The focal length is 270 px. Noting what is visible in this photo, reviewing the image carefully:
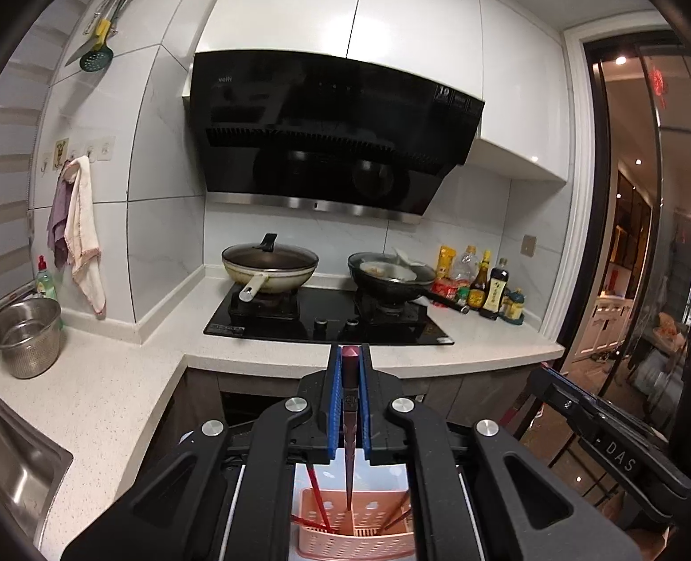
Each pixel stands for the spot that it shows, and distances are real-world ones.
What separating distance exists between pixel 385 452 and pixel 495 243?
4.803ft

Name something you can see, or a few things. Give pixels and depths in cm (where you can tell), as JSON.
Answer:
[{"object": "stove counter", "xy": [482, 343], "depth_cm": 83.7}, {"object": "utensil caddy", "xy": [354, 543]}]

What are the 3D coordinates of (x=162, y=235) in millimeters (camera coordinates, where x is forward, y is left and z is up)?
(664, 536, 133)

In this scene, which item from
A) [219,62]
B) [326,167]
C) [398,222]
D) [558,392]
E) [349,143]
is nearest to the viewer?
[558,392]

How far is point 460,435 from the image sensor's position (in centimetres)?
6.6

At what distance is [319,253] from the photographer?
115.4 centimetres

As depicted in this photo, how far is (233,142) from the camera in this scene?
77.8cm

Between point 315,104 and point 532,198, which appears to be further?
point 532,198

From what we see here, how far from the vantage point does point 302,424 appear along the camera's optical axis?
0.073 m

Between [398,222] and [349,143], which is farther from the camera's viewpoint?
[398,222]

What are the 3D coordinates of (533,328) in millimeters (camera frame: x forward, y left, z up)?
(997, -838, -216)

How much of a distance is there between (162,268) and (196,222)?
12.74 inches

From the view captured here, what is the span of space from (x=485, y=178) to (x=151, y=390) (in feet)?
4.962

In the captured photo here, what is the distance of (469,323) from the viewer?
991mm

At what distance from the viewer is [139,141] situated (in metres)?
0.428

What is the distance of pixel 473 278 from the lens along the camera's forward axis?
3.798ft

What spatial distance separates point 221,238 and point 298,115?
0.627 m

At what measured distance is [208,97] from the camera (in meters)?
0.581
